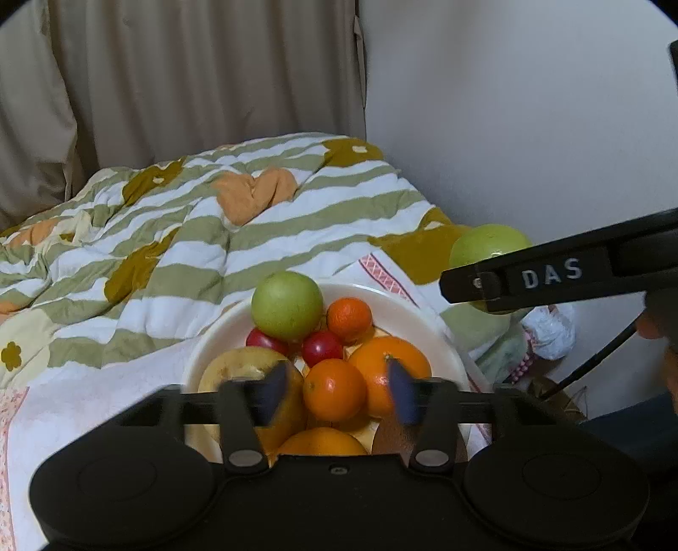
In this image, the depth of point (349, 453) is roughly 15.3 cm.
Out of point (544, 233) and point (602, 311), the one further from the camera is point (544, 233).
The scene depth at point (215, 62) is 84.1 cm.
